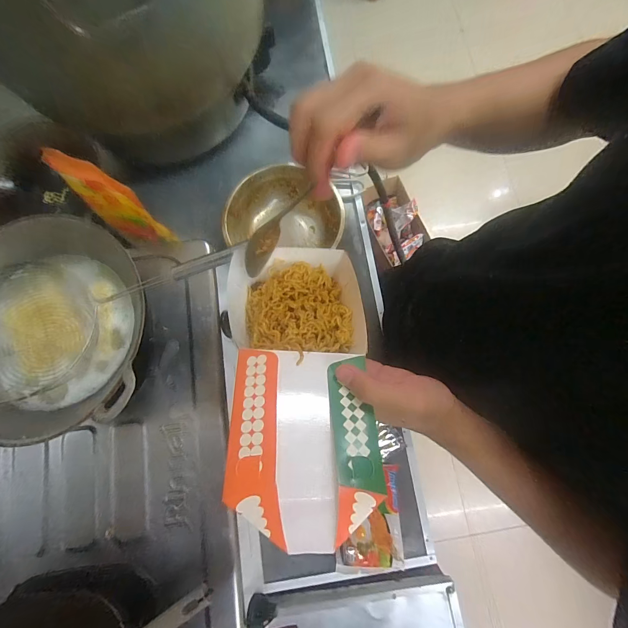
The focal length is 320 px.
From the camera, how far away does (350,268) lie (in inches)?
12.55

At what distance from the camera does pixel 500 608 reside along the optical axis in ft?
3.91

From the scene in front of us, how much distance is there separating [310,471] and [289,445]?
0.071ft

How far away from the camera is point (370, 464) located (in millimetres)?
222

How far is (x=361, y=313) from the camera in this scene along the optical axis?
1.006 ft

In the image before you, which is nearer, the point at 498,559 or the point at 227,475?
the point at 227,475

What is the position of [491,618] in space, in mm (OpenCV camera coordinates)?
(643, 1103, 1159)

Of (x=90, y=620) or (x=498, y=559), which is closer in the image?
(x=90, y=620)

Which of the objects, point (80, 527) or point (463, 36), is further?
point (463, 36)

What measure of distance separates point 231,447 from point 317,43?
2.774ft

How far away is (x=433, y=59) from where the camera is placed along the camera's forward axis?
215.0 cm

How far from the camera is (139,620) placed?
36.7cm

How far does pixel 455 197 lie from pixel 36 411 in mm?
1352

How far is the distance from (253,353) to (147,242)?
40.0 cm

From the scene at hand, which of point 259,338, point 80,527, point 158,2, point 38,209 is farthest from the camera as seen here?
point 38,209

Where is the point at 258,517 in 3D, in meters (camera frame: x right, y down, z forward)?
(-0.033, 0.122, 0.192)

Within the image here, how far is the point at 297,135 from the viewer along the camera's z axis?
22.1 cm

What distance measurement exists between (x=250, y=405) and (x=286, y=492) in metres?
0.06

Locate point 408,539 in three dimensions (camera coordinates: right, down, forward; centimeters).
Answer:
(15.5, 36.9, 52.3)

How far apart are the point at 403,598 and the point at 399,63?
2702 millimetres

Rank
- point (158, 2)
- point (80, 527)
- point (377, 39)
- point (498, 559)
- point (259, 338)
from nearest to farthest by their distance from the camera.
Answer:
point (259, 338)
point (158, 2)
point (80, 527)
point (498, 559)
point (377, 39)

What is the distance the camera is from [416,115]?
228 mm

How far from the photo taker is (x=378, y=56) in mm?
2118
